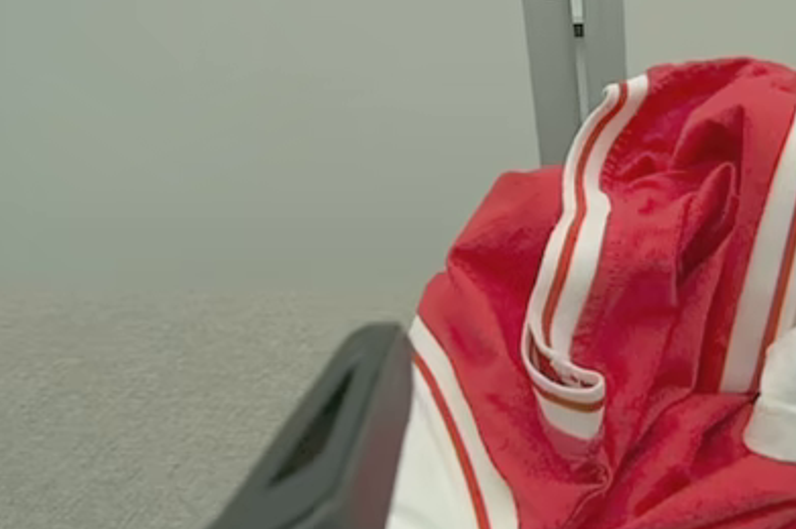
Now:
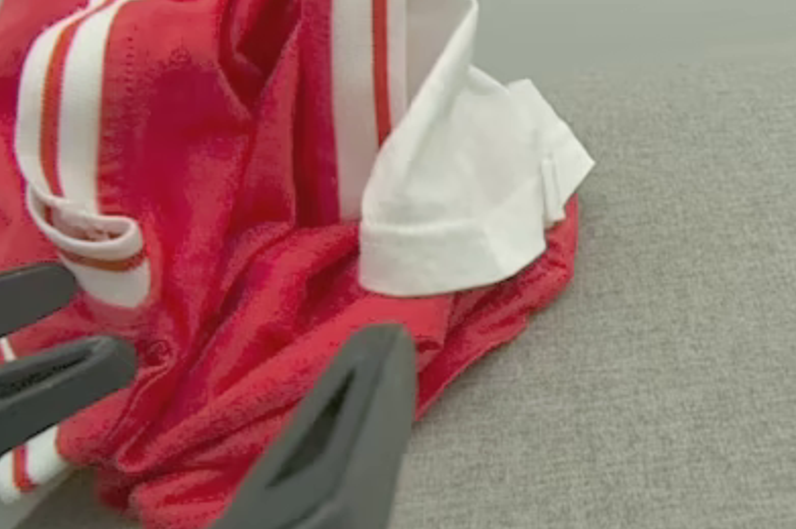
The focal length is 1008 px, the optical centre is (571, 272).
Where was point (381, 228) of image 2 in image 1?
[776, 405]
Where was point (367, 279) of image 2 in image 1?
[753, 443]
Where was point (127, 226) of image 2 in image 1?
[596, 379]
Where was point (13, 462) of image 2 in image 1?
out of view
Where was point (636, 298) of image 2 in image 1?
out of view
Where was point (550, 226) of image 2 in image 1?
out of view
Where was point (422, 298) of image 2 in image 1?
out of view
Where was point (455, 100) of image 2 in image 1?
out of view
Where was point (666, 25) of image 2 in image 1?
out of view
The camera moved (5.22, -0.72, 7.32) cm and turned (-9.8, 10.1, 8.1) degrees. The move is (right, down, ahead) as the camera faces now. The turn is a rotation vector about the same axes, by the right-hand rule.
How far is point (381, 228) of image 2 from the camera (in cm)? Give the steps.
Match in image 1: (776, 405)
Lens distortion: small
With the camera's turn undone = (776, 405) rotated by (9.8, -10.1, -8.1) degrees = (599, 214)
Disparity in x = 599 - 381 = 218 px
Pixels from centre = 599 - 571 = 28 px
Depth = (focal length * move right - pixels from centre * move ahead) / disparity = (1008 * 5.22 - 28 * 7.32) / 218 = (5261.76 - 204.96) / 218 = 5056.8 / 218 = 23.2 cm
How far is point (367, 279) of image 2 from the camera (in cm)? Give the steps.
Match in image 1: (753, 443)
Lens distortion: small
With the camera's turn undone = (753, 443) rotated by (9.8, -10.1, -8.1) degrees = (582, 254)
Disparity in x = 582 - 367 = 215 px
Pixels from centre = 582 - 571 = 11 px
Depth = (focal length * move right - pixels from centre * move ahead) / disparity = (1008 * 5.22 - 11 * 7.32) / 215 = (5261.76 - 80.52) / 215 = 5181.24 / 215 = 24.1 cm
